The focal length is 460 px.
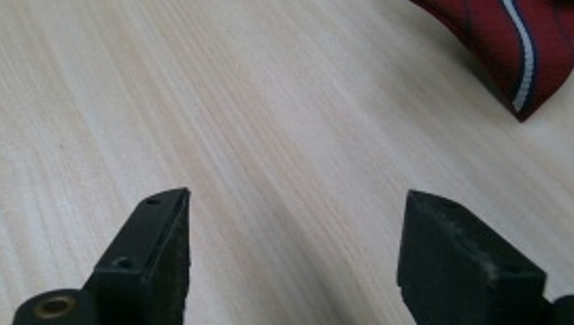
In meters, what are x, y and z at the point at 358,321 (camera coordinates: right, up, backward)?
(0.020, -0.046, -0.132)

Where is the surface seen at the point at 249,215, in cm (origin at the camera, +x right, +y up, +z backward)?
(-1.2, -1.7, -14.5)

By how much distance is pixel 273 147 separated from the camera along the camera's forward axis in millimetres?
153

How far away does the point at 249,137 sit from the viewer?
0.155 m

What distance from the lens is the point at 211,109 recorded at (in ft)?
0.521

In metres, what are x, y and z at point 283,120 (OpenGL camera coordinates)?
(-0.001, 0.014, -0.156)

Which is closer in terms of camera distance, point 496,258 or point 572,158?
point 496,258

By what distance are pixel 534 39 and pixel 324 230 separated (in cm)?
8.2

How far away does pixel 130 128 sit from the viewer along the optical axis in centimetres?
15.8

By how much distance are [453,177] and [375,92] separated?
0.038m

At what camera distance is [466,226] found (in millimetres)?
83

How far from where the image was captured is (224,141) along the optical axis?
0.507 feet

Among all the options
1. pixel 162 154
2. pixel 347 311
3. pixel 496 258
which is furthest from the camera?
pixel 162 154

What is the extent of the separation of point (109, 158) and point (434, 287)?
11.3 cm

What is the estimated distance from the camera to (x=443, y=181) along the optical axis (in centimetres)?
14.6

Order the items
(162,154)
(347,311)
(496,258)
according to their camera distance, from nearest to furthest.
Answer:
(496,258) → (347,311) → (162,154)

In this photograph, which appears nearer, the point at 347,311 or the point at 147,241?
the point at 147,241

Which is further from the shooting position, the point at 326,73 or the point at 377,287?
the point at 326,73

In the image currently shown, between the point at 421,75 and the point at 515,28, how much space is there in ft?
0.101

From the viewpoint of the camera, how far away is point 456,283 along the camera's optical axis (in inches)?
3.12

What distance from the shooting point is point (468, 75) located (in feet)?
0.522

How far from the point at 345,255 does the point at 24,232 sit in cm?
10.5
